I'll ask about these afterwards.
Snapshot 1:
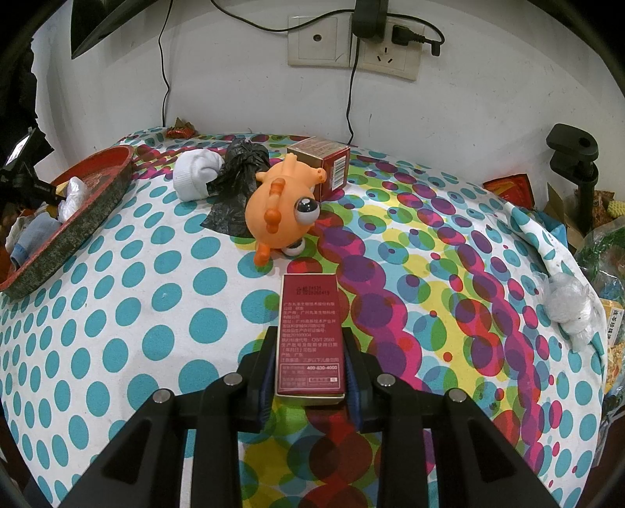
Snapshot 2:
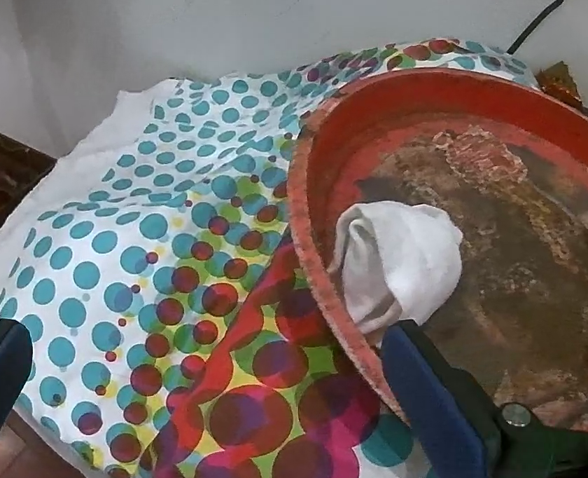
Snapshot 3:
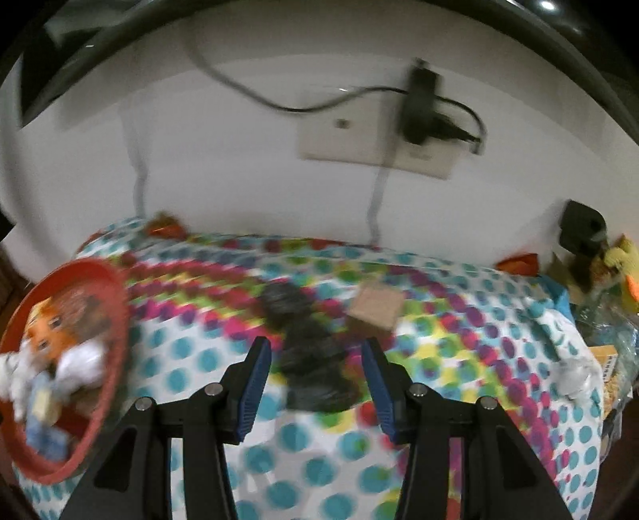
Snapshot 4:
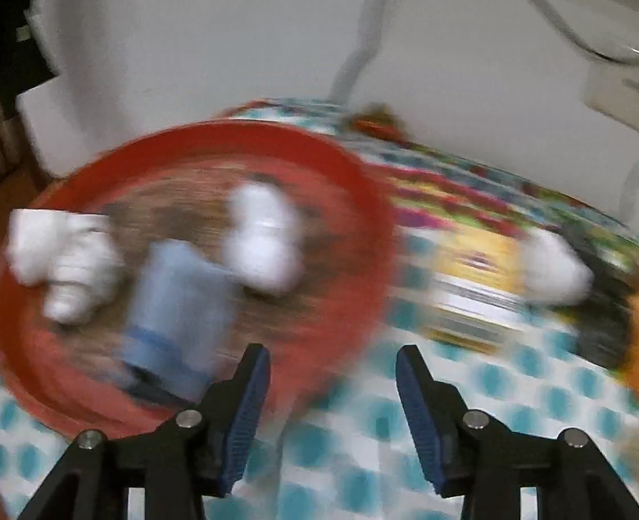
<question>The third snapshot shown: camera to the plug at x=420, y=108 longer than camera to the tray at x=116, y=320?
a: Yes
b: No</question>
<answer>b</answer>
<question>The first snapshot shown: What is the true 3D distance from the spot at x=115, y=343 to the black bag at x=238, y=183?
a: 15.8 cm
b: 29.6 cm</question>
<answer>a</answer>
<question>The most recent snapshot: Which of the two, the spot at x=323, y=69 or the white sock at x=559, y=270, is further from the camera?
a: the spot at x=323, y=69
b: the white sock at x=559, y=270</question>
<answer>a</answer>
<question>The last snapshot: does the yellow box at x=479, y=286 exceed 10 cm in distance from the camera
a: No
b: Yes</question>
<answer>b</answer>
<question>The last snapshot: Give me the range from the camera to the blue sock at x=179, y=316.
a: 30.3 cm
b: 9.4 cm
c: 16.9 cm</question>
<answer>c</answer>
